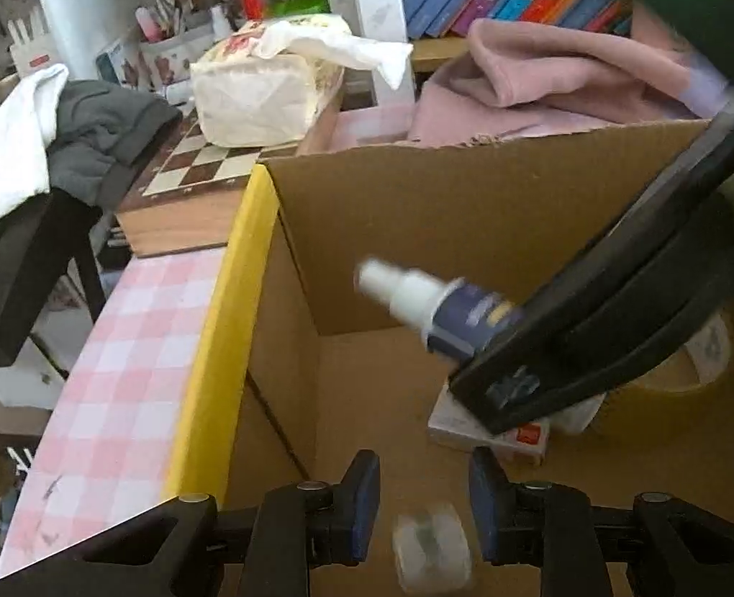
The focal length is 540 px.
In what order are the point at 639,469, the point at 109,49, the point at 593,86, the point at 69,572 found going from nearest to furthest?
the point at 69,572 → the point at 639,469 → the point at 593,86 → the point at 109,49

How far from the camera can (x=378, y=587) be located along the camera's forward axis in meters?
0.206

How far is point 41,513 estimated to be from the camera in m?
0.259

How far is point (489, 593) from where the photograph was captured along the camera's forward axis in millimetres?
194

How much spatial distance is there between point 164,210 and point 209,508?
0.334 m

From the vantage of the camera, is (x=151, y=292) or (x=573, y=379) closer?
(x=573, y=379)

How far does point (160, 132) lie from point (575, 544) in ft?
1.870

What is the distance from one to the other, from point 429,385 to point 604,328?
192 millimetres

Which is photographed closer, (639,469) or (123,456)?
(639,469)

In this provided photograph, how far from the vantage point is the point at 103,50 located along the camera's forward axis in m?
0.632

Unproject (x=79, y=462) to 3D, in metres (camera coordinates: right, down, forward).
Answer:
(-0.177, 0.095, 0.281)

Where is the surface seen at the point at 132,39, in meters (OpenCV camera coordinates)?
(-0.346, -0.372, 0.658)

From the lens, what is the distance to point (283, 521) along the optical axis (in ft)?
0.278

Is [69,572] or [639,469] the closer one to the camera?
[69,572]

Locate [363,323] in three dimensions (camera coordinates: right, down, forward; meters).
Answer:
(-0.002, 0.014, 0.305)

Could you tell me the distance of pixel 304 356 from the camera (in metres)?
0.265

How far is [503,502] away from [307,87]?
33.4 centimetres

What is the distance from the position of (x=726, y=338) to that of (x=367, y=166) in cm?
18.5

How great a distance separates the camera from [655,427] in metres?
0.212

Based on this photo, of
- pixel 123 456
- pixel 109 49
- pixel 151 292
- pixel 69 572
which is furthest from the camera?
pixel 109 49

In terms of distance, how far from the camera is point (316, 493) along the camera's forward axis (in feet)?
0.317

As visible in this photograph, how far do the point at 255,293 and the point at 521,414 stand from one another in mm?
120

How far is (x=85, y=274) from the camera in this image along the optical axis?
2.052 ft
